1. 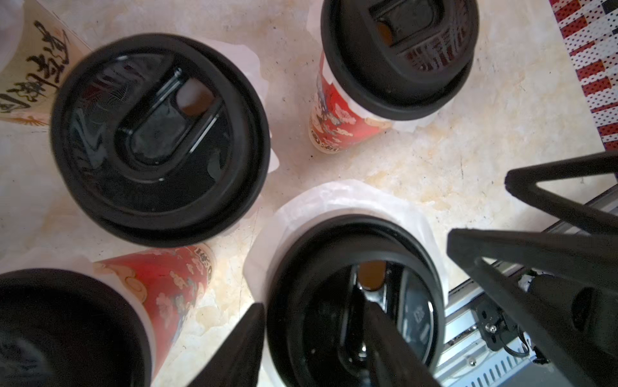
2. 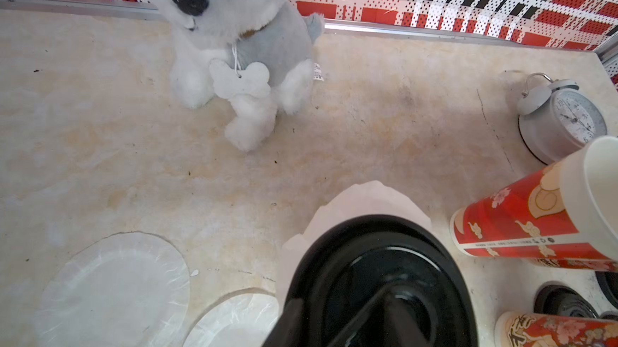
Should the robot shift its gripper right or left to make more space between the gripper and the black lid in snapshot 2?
left
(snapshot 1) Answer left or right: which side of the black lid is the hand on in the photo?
right
